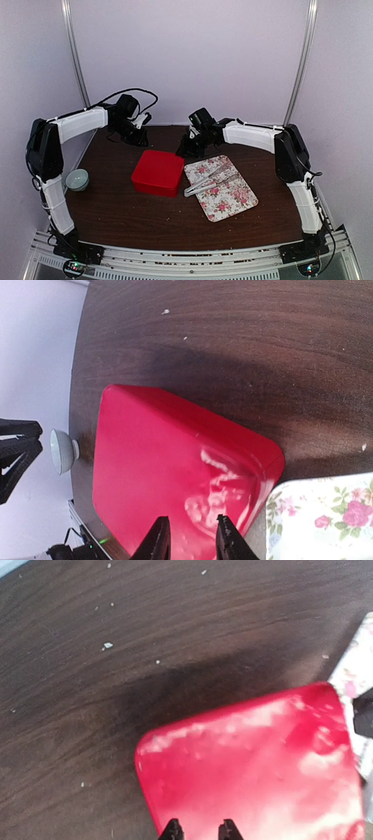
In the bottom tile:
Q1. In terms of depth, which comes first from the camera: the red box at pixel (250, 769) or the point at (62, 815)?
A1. red box at pixel (250, 769)

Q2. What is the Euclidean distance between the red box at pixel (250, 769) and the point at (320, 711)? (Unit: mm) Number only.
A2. 79

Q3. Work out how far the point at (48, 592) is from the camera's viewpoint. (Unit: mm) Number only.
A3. 238

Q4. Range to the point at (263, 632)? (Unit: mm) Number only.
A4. 255

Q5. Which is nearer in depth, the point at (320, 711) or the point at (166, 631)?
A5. point at (320, 711)

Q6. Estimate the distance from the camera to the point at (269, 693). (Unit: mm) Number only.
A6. 246

